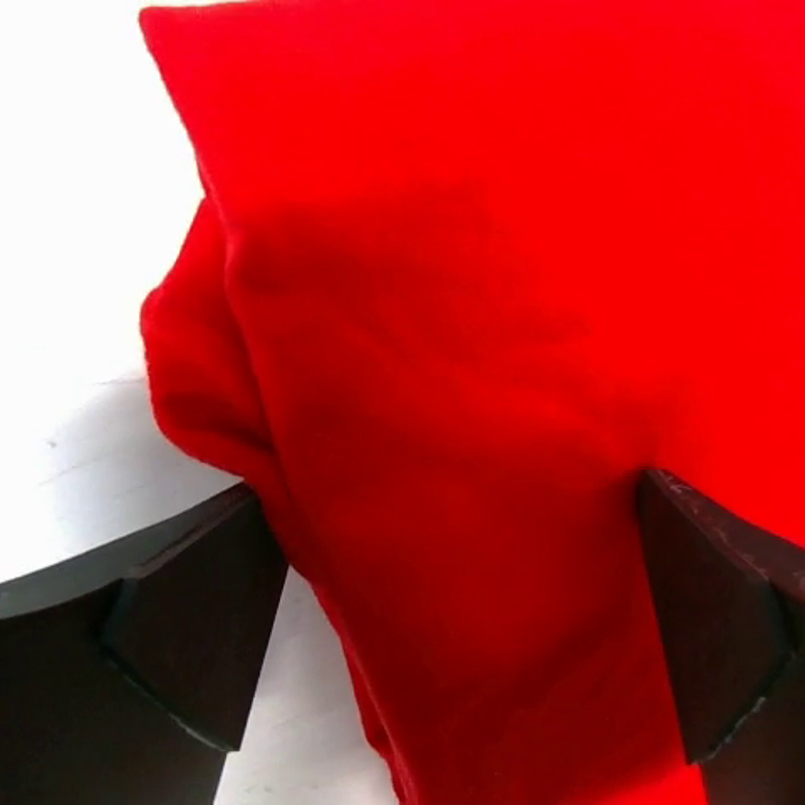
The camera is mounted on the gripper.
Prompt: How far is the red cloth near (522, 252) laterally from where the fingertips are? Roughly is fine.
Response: 1 cm to the right

